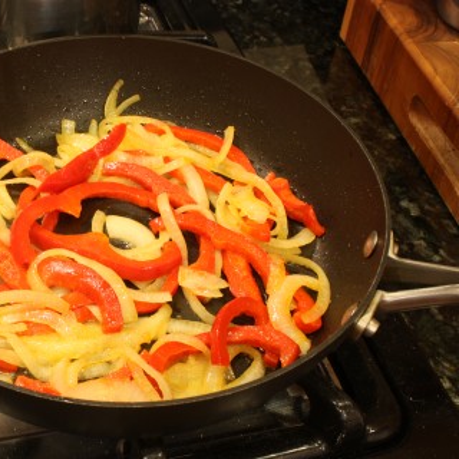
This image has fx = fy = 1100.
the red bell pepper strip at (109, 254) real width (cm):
1.4
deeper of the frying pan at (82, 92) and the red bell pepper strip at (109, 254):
frying pan
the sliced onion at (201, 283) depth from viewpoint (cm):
59.2
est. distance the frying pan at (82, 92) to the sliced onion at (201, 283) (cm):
16.6
